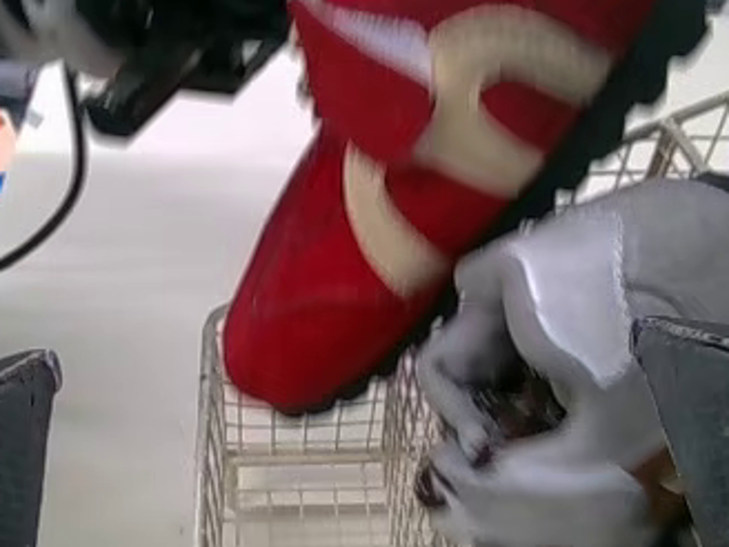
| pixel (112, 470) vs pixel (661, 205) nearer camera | Pixel (661, 205). |
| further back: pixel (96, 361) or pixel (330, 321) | Pixel (96, 361). |
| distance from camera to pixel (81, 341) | 41 cm. |
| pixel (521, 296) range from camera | 15 cm. |
